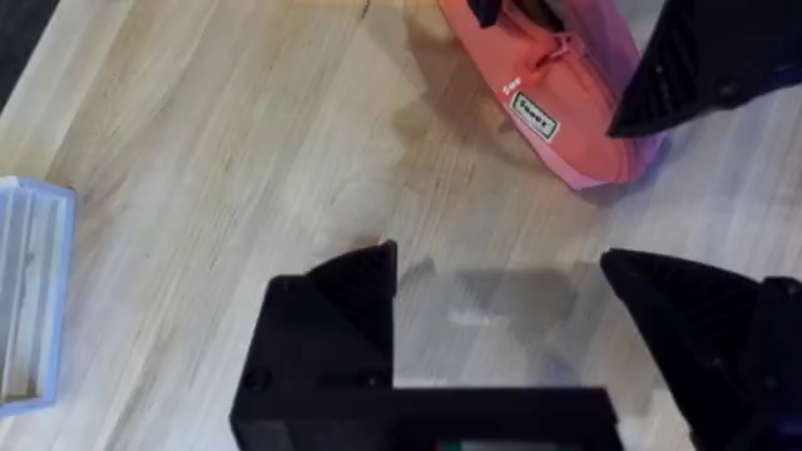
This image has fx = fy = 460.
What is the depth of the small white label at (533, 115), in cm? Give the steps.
Physical size ≈ 3.5 cm
Edges: (512, 97), (555, 134)
Apparent size = √((555 − 512)² + (134 − 97)²) = 57 px
Depth = focal length × physical size ÷ apparent size = 460 × 3.5 ÷ 57 = 28.2 cm
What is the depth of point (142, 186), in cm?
39.6
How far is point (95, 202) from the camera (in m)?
0.403
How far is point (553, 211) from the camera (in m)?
0.316
